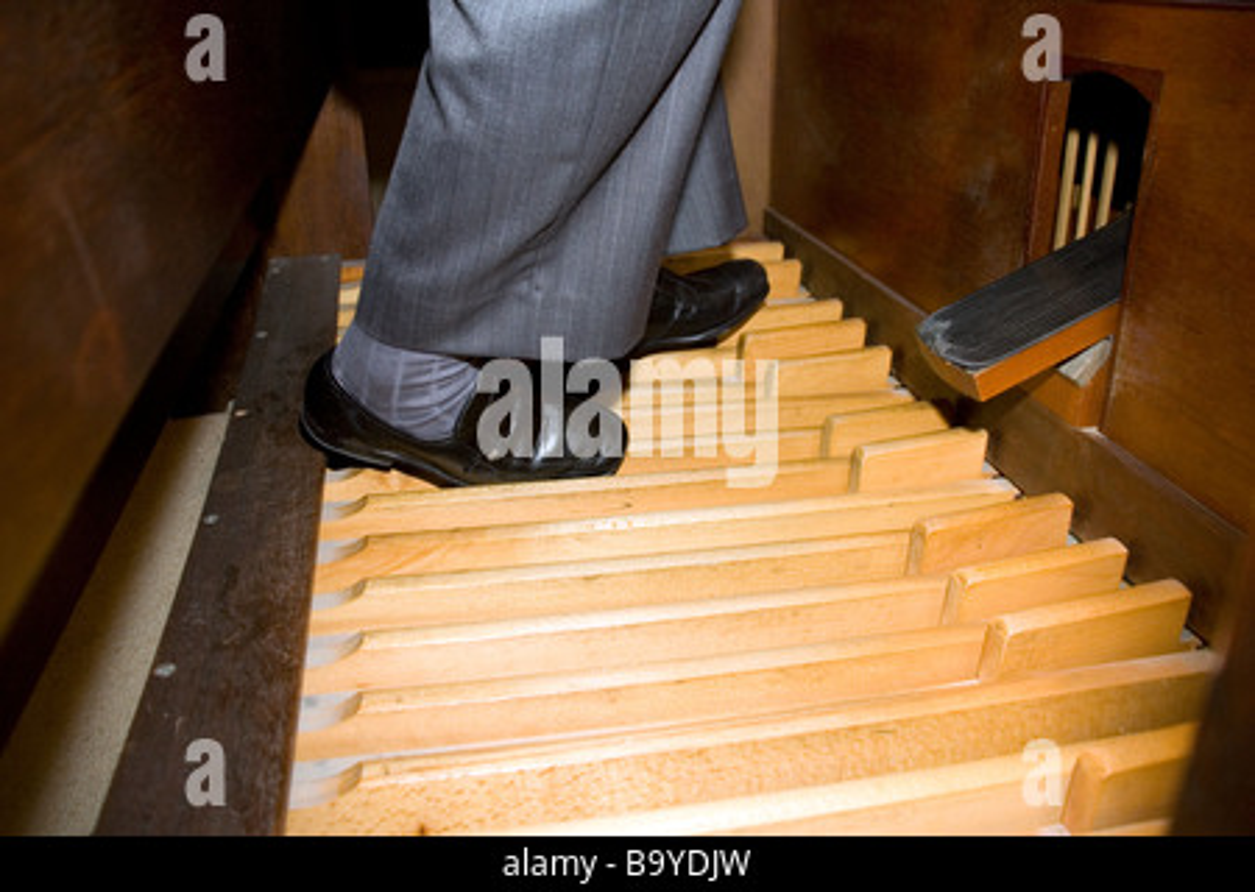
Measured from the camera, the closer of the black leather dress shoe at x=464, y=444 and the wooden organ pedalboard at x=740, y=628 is the wooden organ pedalboard.
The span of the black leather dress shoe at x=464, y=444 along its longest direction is 28.4 centimetres.
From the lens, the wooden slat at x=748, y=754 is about 103.1 centimetres away.
